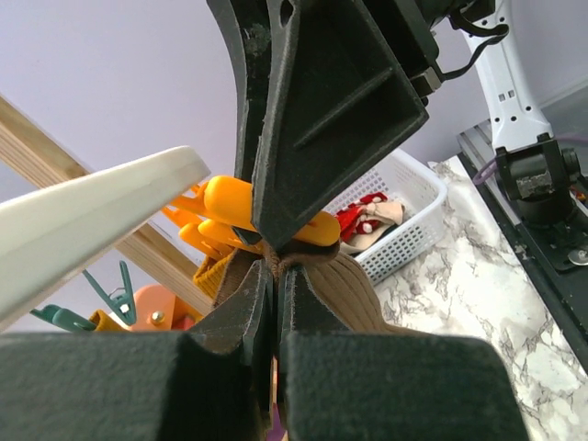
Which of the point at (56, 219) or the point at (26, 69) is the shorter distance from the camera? point at (56, 219)
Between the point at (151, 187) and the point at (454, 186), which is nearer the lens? point at (151, 187)
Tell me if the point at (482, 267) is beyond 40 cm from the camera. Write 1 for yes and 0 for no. 1
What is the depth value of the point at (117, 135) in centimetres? 79.6
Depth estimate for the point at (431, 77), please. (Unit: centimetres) 14.4
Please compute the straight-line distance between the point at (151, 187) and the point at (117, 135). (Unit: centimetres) 80.3
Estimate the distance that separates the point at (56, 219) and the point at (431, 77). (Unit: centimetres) 13.8
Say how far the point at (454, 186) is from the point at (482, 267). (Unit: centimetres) 21.0
